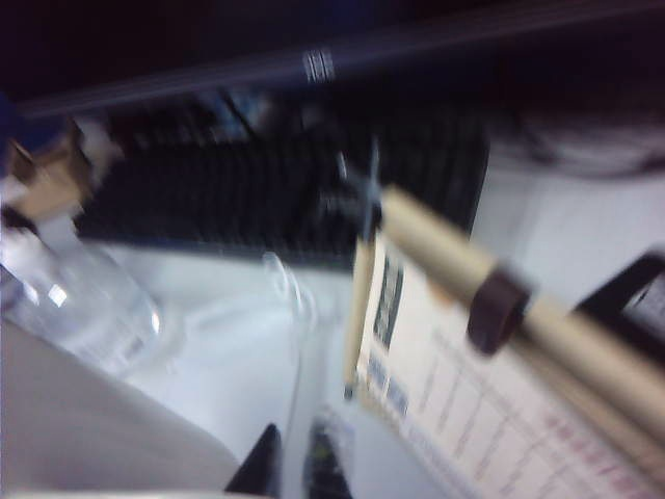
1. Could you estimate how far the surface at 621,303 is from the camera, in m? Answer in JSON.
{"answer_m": 0.327}
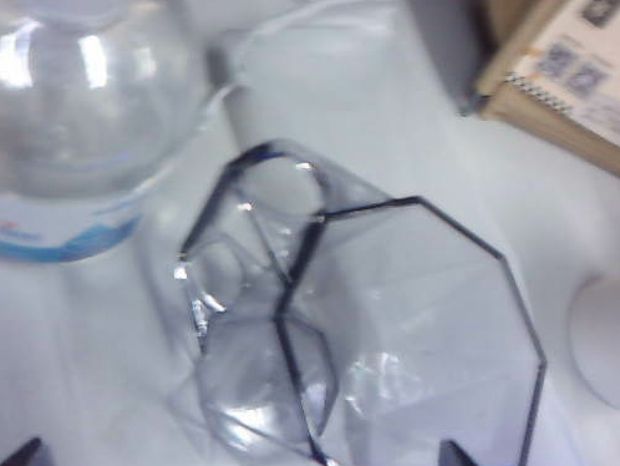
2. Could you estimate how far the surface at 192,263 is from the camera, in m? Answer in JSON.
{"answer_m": 0.230}
